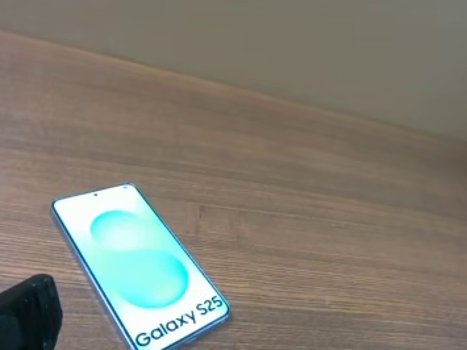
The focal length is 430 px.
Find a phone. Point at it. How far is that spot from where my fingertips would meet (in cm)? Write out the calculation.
Where the fingertips would meet: pixel (265, 297), depth ≈ 9.5 cm
Phone: pixel (166, 303), depth ≈ 27.8 cm
Forward = object depth - fingertip depth = 27.8 - 9.5 = 18.3 cm
Right of the fingertips ≈ -6.7 cm
Down from the fingertips ≈ 6.9 cm
Straight-line distance = √(forward² + right² + down²) = √(18.3² + (-6.7)² + 6.9²) = 20.7 cm
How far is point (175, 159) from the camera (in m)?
0.431
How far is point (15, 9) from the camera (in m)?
0.531
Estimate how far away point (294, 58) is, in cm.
62.7
